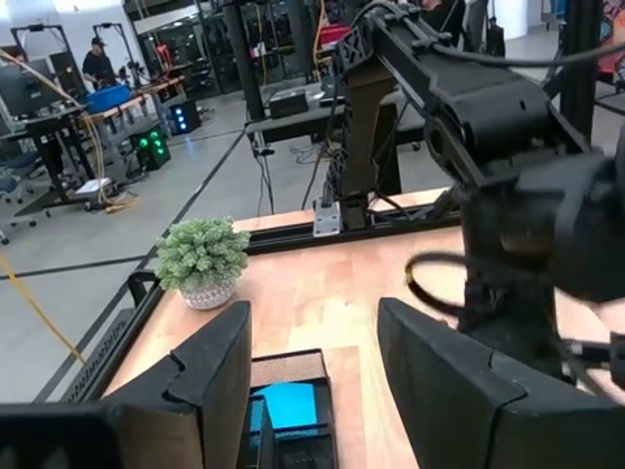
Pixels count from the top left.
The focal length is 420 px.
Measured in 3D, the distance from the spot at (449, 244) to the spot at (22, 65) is 176.9 in.
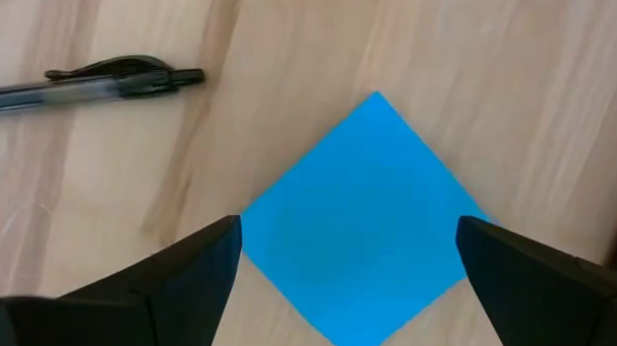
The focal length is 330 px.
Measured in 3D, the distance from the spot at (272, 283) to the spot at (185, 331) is 2.3 in.
